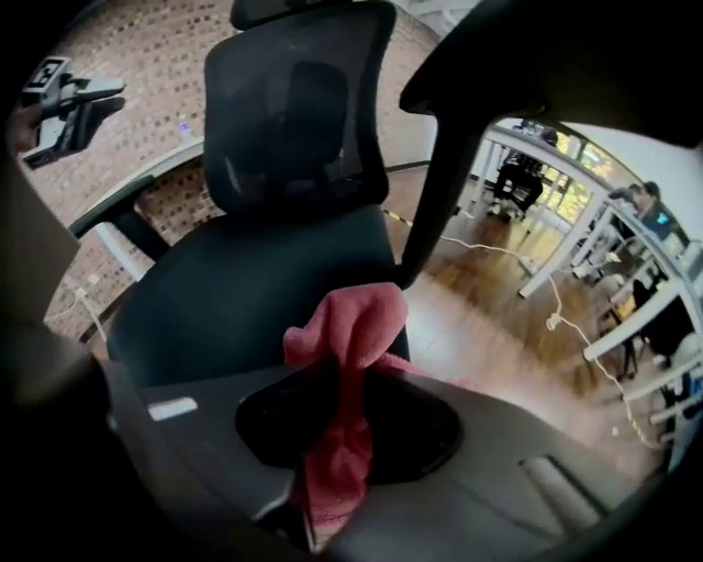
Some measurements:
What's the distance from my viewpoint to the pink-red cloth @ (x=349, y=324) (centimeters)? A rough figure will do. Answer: I'd say 11 cm.
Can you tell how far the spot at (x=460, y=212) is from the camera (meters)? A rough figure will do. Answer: Roughly 1.38 m.
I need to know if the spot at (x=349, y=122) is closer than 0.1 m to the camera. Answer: Nope.
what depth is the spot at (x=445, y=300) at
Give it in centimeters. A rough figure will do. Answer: 77 cm.
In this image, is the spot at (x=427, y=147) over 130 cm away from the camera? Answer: Yep.
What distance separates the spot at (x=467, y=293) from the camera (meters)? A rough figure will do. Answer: The camera is 0.79 m from the spot at (x=467, y=293).
